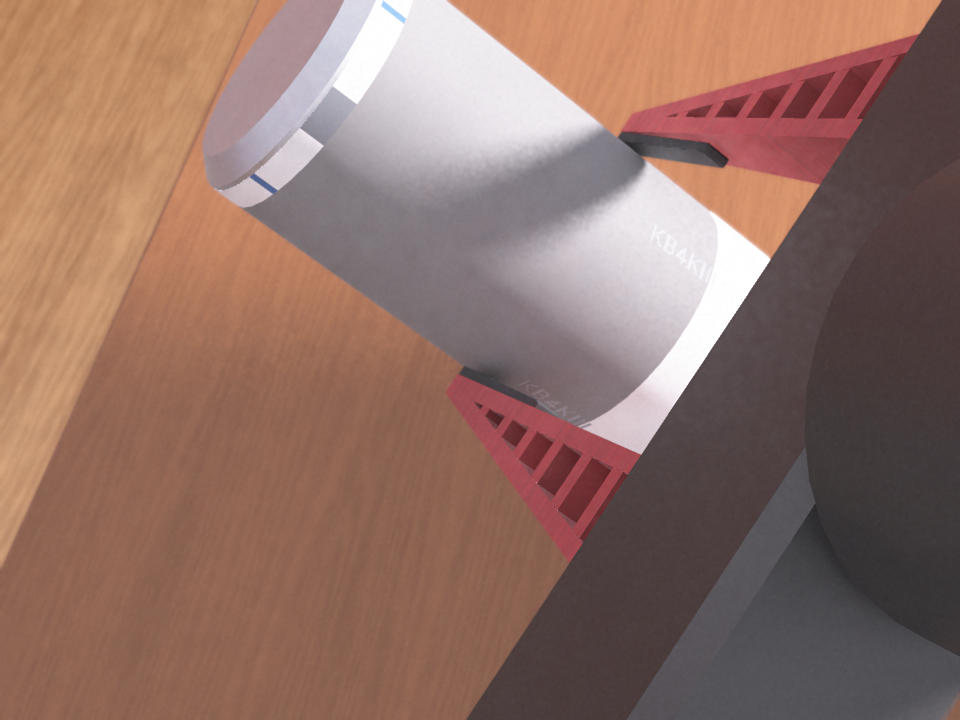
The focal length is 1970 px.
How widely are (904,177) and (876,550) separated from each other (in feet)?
0.187

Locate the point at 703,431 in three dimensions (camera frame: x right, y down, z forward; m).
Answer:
(0.029, 0.009, 0.260)

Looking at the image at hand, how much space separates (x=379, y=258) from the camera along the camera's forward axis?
354 mm

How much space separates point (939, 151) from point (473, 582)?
48.3 centimetres

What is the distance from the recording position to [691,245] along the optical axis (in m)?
0.370

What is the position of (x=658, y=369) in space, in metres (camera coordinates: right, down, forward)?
(0.033, 0.002, 0.368)

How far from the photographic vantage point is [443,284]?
1.168 ft

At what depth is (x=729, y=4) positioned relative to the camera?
3.030ft

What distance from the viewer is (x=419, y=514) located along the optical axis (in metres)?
0.738

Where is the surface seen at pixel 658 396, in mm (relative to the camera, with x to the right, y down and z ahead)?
(34, 7, 370)

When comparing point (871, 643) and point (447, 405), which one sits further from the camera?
point (447, 405)

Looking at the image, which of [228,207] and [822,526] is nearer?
[822,526]

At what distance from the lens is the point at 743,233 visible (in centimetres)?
83.1

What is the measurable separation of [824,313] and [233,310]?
56.6 centimetres

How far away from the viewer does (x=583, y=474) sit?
0.306 meters

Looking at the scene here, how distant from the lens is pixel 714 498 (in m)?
0.248

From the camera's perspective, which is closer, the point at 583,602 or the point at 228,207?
the point at 583,602

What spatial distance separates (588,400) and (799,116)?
0.244 ft

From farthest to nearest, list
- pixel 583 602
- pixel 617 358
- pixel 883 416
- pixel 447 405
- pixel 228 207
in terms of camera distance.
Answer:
pixel 228 207, pixel 447 405, pixel 617 358, pixel 583 602, pixel 883 416

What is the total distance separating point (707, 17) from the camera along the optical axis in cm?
91.8

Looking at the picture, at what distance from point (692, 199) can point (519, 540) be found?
0.363 m

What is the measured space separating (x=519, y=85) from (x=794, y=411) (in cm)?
12.9

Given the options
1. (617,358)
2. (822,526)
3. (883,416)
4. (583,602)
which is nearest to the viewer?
(883,416)
